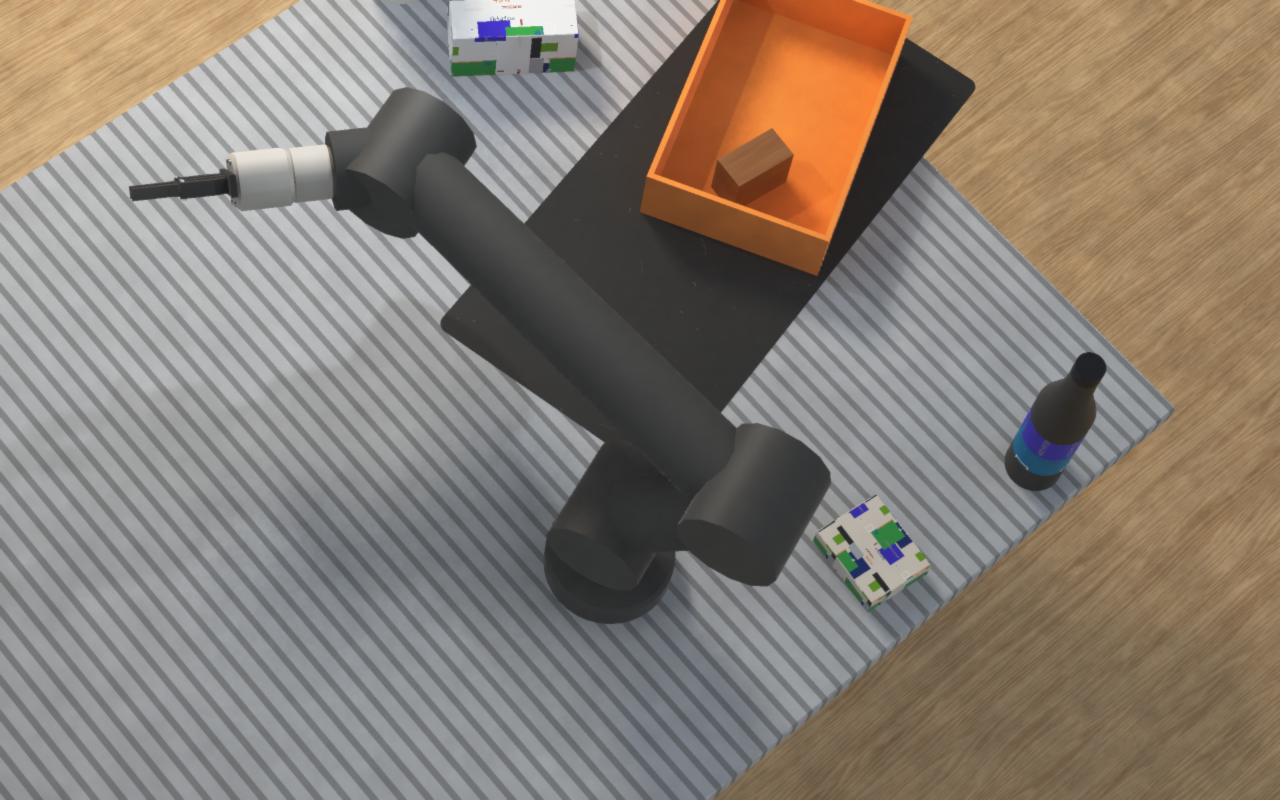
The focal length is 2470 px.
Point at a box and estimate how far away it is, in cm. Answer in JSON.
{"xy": [871, 553], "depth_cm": 244.9}
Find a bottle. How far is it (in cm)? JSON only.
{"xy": [1055, 426], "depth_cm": 239.4}
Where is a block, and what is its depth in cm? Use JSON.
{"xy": [752, 169], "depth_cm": 258.4}
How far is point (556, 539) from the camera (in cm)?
231.1
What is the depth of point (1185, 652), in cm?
319.8
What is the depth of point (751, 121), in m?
2.676
